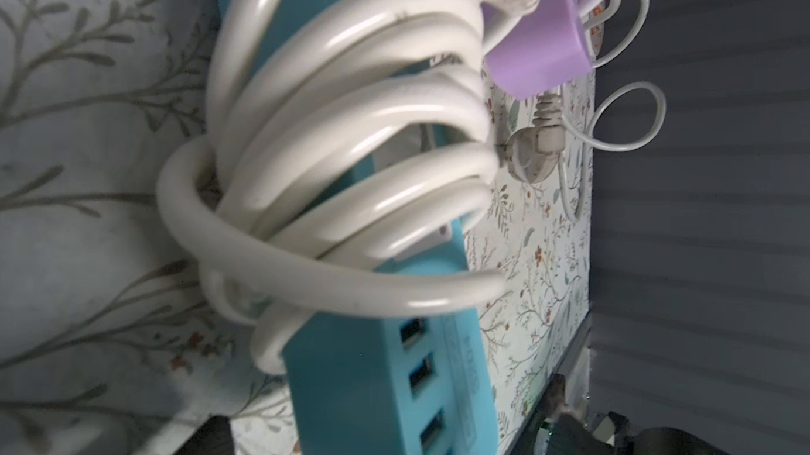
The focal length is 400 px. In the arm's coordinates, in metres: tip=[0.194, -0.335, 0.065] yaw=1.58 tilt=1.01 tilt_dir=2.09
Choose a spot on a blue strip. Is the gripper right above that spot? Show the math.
Blue strip: at (373, 439)
Where the gripper would land: (389, 435)
Error right in the picture ≈ -0.013 m
Error up in the picture ≈ 0.007 m
Picture right, in the arm's axes = (cos(yaw), sin(yaw)) = (cos(1.58), sin(1.58)) = (-0.009, 1.000)
Picture up, in the arm's axes = (-sin(yaw), cos(yaw)) = (-1.000, -0.009)
Move = error right × picture right + error up × picture up = -0.013 × (-0.009, 1.000) + 0.007 × (-1.000, -0.009) = (-0.007, -0.013) m
Goal = tip + move = (0.194, -0.335) + (-0.007, -0.013) = (0.187, -0.348) m
Distance to move = √((-0.007)² + (-0.013)²) = 0.015 m
Lined up (within 0.02 m)? 0.015 < 0.02, so yes
